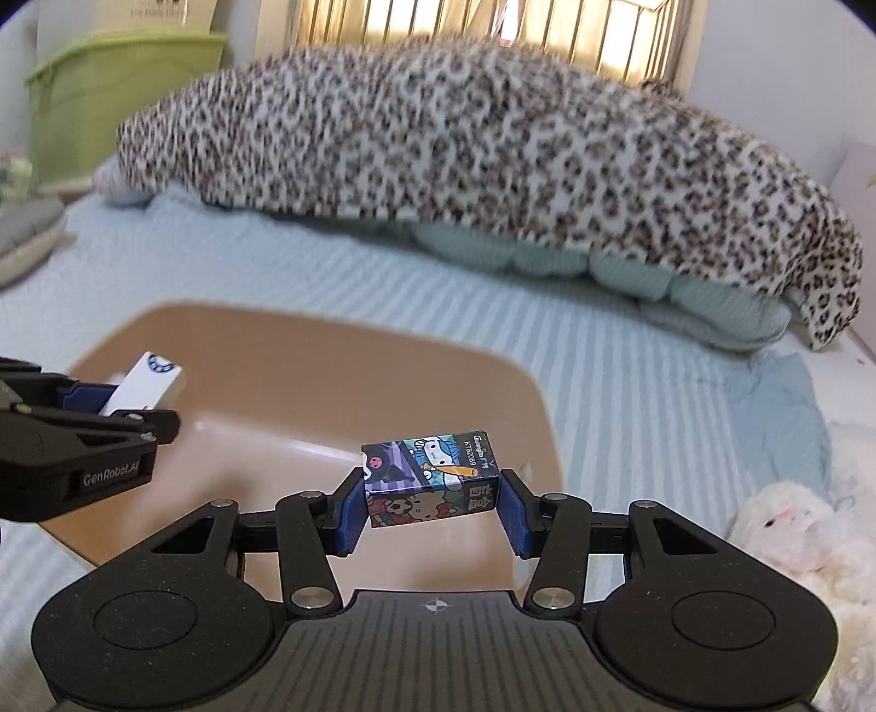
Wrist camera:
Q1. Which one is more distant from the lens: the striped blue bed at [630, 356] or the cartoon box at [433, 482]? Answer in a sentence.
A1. Measured from the camera, the farther of the striped blue bed at [630, 356] and the cartoon box at [433, 482] is the striped blue bed.

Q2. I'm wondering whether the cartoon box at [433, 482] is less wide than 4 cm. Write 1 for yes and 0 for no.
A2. 1

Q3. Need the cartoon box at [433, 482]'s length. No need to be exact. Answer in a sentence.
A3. The physical length of the cartoon box at [433, 482] comes to roughly 4 cm.

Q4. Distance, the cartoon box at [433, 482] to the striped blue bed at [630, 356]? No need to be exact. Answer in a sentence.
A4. The cartoon box at [433, 482] and the striped blue bed at [630, 356] are 46 cm apart.

